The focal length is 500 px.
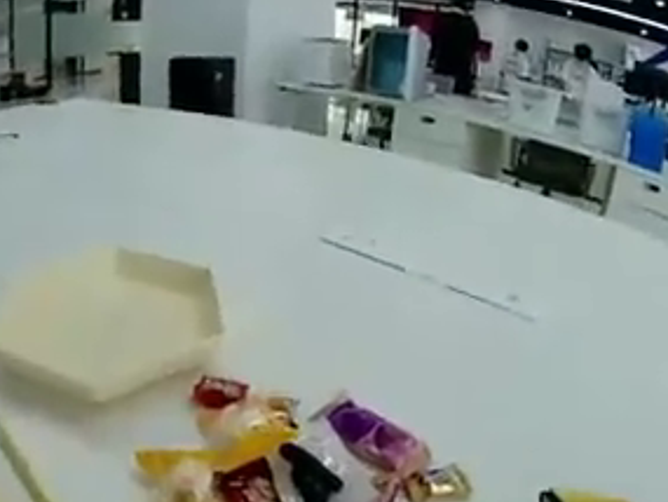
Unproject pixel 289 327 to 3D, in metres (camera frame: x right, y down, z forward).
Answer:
(-0.041, 0.071, 0.456)

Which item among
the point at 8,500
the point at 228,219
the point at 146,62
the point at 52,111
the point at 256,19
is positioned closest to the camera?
the point at 8,500

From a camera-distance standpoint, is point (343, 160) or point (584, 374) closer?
point (584, 374)

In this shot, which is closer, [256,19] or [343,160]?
[343,160]

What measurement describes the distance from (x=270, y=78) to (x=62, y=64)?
3.933m

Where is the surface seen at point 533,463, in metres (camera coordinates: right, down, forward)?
(0.154, 0.153, 0.325)

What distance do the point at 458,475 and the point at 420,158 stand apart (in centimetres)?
237.6

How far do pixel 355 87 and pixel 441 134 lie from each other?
2.090ft

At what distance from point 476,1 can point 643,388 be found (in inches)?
282.07

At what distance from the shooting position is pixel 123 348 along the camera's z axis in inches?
14.92

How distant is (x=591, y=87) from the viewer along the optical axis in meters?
2.162

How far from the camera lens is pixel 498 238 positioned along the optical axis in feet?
2.488

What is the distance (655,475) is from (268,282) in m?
0.429

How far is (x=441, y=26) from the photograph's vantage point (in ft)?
13.396

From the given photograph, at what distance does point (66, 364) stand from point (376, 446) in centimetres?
24.8

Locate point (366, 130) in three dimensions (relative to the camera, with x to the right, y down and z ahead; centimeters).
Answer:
(27.7, -95.9, 387.7)

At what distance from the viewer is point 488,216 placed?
0.855 metres

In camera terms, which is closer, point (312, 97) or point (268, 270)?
point (268, 270)

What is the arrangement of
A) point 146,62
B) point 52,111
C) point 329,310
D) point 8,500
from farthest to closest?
point 146,62, point 52,111, point 329,310, point 8,500

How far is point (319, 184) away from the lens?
2.938ft

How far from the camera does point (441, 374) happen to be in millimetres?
418

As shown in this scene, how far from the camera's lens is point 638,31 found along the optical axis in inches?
219.33

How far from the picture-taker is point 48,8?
5181mm
